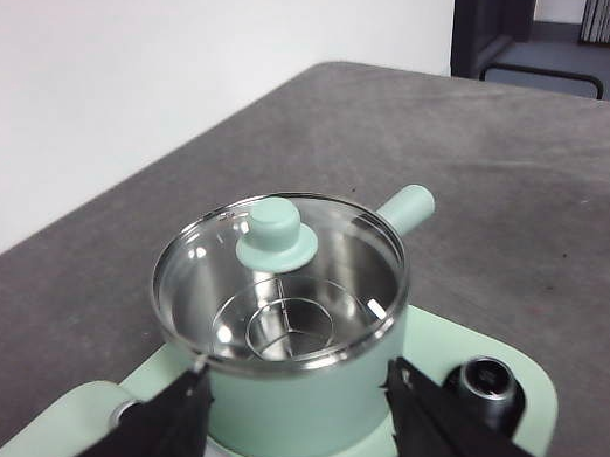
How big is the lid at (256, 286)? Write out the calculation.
True span ≈ 15.3 cm
Edges: (152, 299), (407, 268)
Span in pixels = sqrt((407 - 152)^2 + (299 - 268)^2) = 257 px
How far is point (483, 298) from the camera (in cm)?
48.9
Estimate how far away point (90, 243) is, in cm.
60.6
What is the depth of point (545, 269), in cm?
51.2
